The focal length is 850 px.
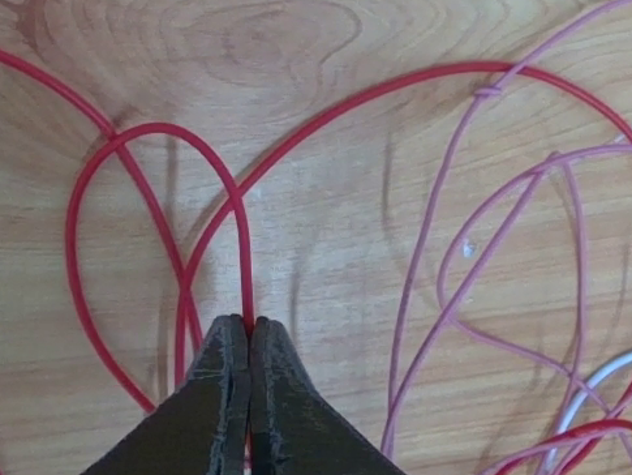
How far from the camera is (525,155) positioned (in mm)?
186

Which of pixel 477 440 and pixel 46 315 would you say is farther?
pixel 477 440

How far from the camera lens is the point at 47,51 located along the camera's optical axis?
0.146 metres

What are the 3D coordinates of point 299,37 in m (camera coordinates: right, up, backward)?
(-0.004, 0.038, -0.161)

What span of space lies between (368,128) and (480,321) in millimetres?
53

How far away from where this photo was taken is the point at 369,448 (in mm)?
91

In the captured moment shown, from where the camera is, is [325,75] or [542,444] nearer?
[325,75]

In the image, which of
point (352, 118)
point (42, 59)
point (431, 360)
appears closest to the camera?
point (42, 59)

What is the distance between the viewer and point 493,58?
0.177 metres

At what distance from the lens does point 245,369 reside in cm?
11.6

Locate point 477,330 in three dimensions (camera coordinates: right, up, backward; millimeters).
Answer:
(36, -21, -193)

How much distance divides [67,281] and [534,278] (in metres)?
0.103

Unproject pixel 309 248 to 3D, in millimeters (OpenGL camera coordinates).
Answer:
(-2, -2, -173)

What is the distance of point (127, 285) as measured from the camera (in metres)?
0.161

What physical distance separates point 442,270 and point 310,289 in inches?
1.19

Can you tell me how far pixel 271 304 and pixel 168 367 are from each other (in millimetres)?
24

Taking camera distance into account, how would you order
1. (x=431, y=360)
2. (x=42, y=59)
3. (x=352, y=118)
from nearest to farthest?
1. (x=42, y=59)
2. (x=352, y=118)
3. (x=431, y=360)

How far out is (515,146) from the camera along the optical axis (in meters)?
0.185

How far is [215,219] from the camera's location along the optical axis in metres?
0.159

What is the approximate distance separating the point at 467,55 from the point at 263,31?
0.044 m

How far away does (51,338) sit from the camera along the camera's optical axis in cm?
15.8

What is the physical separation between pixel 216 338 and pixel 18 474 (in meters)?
0.062
